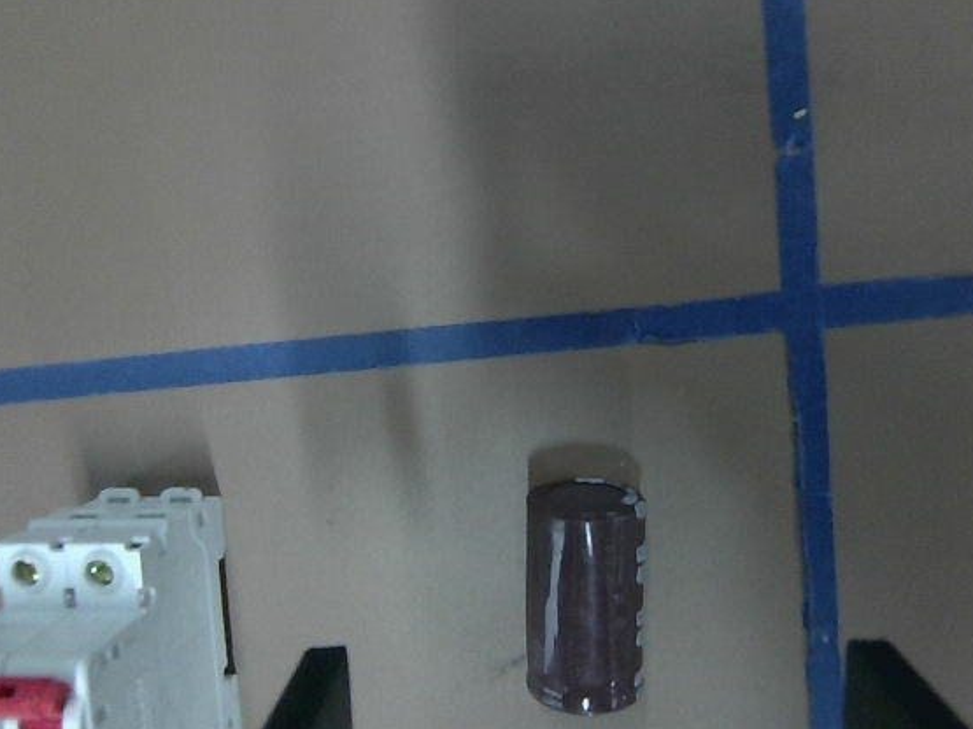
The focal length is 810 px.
(1) Tell me how wide the capacitor is. Answer in centimeters.
Solution: Maybe 2.9 centimeters.
(2) Say the depth of the capacitor. Answer in centimeters.
Solution: Its depth is about 19.5 centimeters.
(3) What length does the capacitor have (centimeters)?
Solution: Best guess, 5.7 centimeters.
